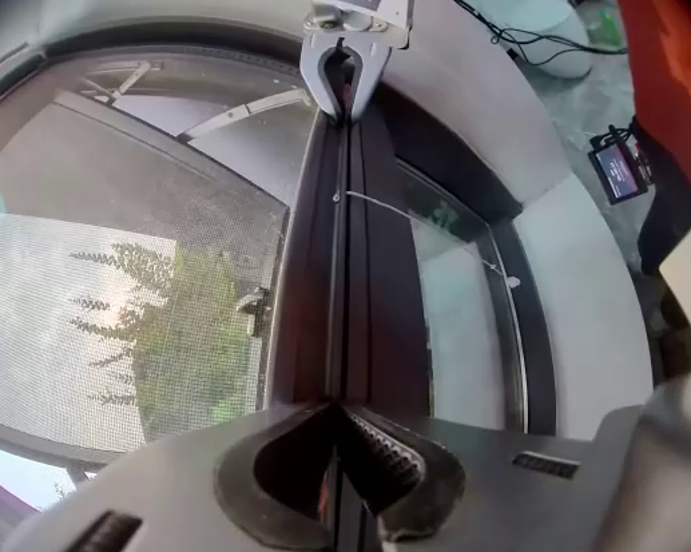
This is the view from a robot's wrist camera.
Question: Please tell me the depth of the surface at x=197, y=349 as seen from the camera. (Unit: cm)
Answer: The camera is 33.2 cm from the surface at x=197, y=349.

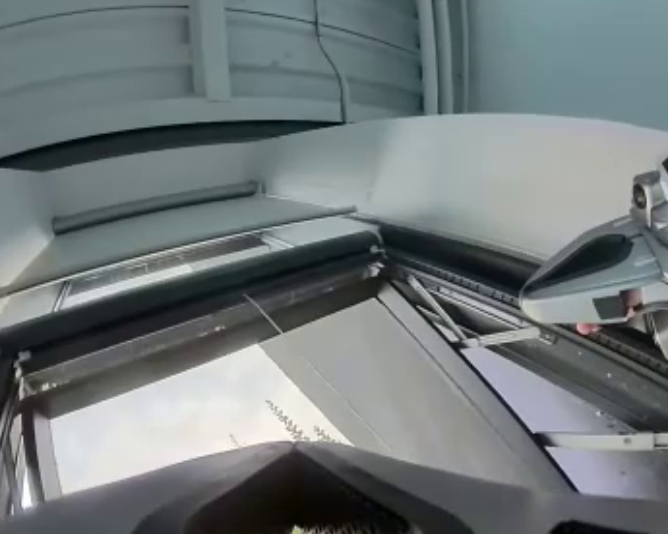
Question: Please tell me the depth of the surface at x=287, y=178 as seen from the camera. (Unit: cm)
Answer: The camera is 97.8 cm from the surface at x=287, y=178.

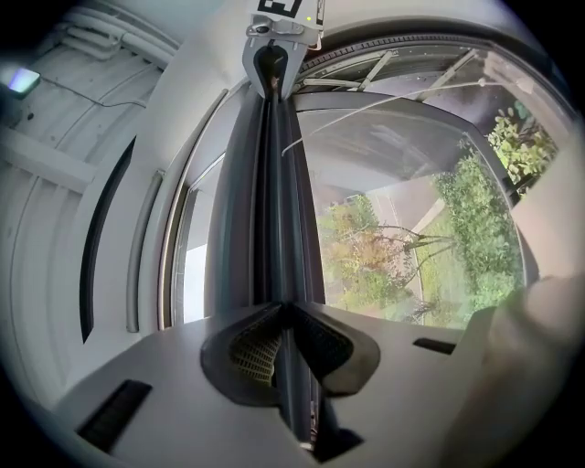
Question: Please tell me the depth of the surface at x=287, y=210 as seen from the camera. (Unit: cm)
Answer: The camera is 13.2 cm from the surface at x=287, y=210.

